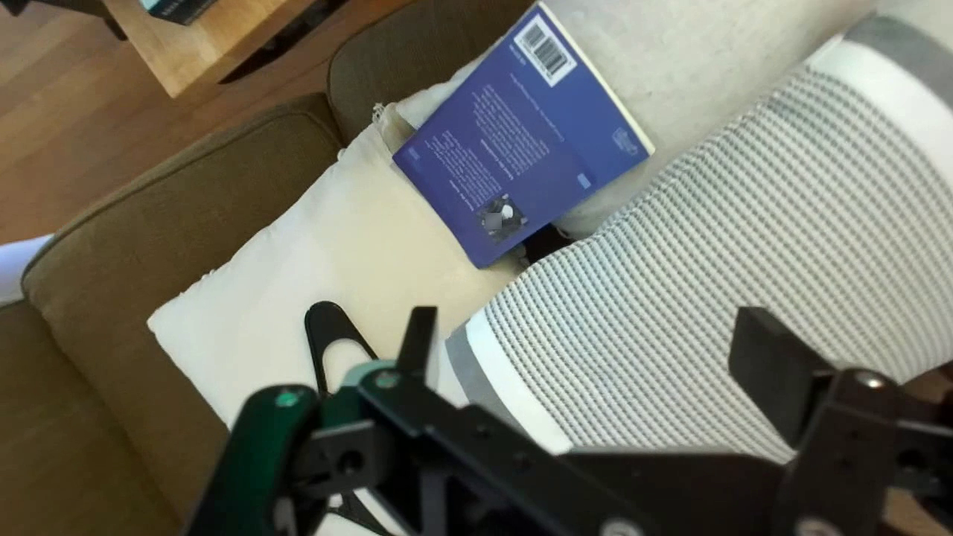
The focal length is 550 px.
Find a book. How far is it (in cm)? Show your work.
Pixel: (531, 138)
Edge pixels: (467, 79), (568, 209)
Apparent span = sqrt((568 - 467)**2 + (209 - 79)**2) = 165 px
Real span ~ 15.3 cm
Depth = focal length * real span / apparent span = 550 * 15.3 / 165 = 51.0 cm
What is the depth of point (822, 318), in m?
0.385
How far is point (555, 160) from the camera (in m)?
0.504
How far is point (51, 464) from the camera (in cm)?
78.9
